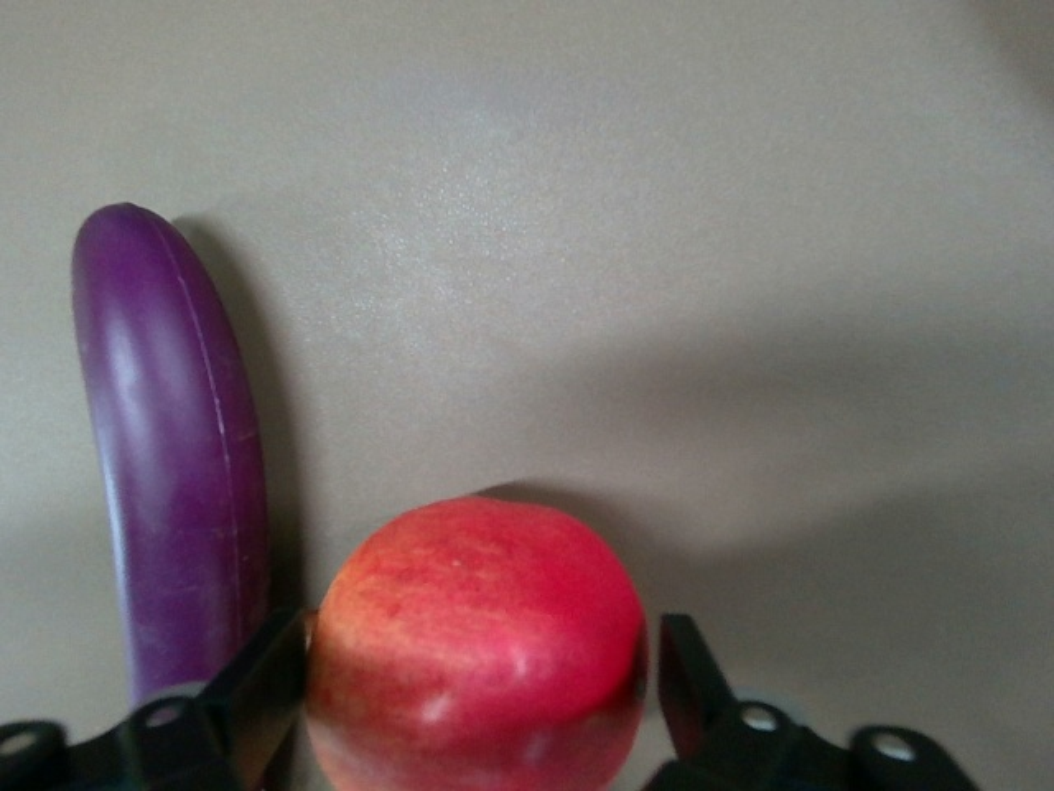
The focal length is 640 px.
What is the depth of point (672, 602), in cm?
18.4
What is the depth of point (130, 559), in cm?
16.6
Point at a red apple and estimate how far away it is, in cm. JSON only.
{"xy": [476, 635], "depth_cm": 12.7}
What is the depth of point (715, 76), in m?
0.16
